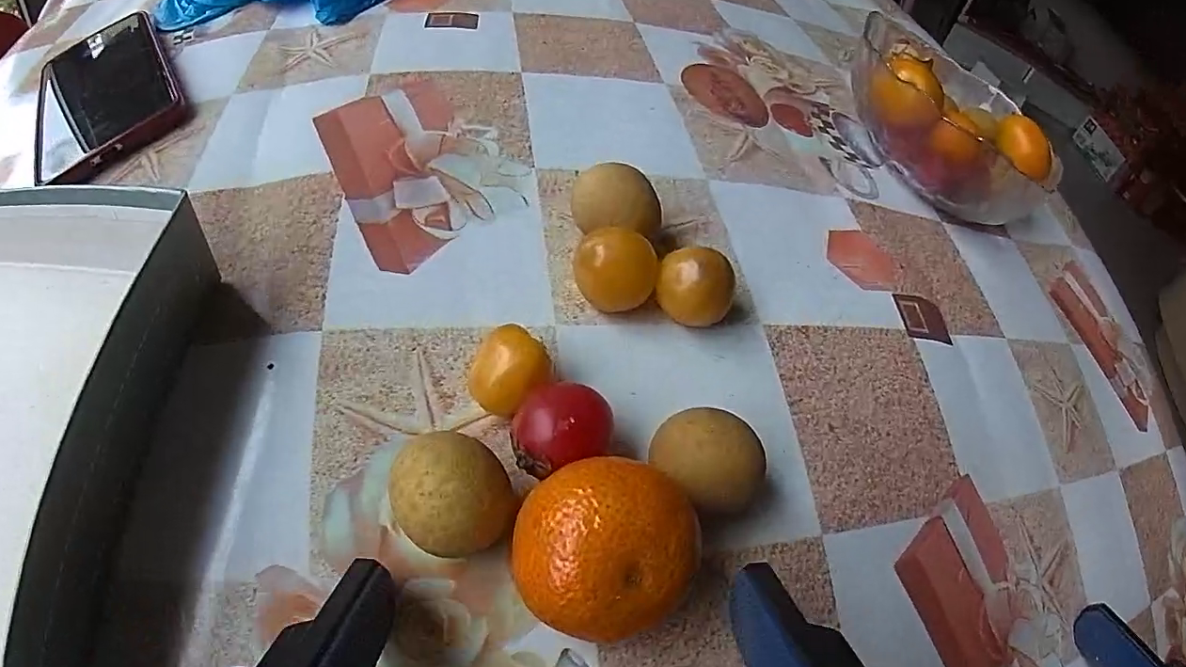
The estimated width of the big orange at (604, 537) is 3.5 cm.
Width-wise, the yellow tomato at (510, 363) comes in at 2.0 cm.
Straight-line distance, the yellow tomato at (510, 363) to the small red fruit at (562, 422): 2.0 cm.
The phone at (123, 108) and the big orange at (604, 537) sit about 26.1 cm from each other.
